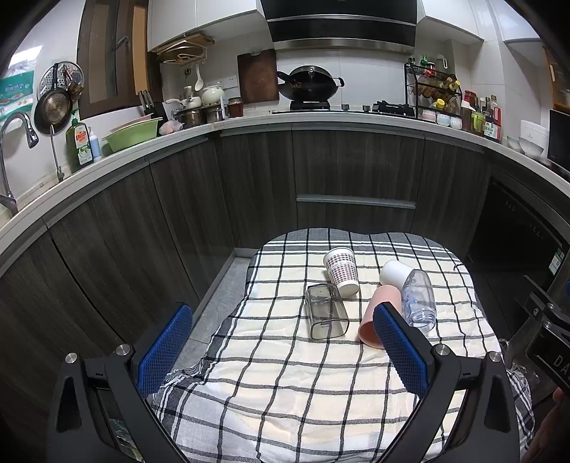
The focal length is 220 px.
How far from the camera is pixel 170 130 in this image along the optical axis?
104.3 cm

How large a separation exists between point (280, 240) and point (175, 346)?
1.852 feet

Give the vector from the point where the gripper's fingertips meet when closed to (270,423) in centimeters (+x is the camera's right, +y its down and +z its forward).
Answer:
(-1.7, 23.0, 10.6)

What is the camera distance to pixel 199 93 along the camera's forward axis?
3.977ft

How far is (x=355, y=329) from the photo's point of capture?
0.37m

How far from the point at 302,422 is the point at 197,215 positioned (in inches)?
34.22

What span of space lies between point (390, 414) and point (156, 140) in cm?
90.4

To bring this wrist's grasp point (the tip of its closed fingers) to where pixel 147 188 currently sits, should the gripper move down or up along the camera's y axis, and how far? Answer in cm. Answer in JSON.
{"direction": "up", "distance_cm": 20.7}

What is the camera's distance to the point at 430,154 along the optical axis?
2.486 ft

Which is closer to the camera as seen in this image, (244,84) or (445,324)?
(445,324)

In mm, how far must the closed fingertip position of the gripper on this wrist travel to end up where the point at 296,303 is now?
325

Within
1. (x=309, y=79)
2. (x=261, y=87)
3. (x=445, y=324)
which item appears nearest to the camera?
(x=445, y=324)

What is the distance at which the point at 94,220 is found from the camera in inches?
16.11

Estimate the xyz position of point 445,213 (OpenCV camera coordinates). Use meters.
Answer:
(0.831, -0.145, 0.884)

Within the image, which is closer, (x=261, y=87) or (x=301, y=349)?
(x=301, y=349)

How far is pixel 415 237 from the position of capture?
0.60 meters

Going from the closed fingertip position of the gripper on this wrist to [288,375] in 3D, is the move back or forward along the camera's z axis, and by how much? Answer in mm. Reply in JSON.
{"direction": "forward", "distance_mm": 178}

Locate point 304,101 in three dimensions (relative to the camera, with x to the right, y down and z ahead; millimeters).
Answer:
(117, -742, 984)

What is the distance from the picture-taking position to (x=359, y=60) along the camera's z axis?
38.62 inches

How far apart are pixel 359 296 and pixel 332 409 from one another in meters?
0.25

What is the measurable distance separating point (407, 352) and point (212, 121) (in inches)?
61.90

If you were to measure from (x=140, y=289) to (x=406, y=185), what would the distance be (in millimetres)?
1155

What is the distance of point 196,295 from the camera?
3.047ft

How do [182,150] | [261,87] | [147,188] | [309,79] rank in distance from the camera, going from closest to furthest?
[147,188] → [182,150] → [309,79] → [261,87]

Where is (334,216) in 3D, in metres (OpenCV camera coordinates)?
(0.257, -0.124, 1.055)

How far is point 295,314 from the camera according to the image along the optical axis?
1.368 feet

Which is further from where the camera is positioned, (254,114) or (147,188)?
(254,114)
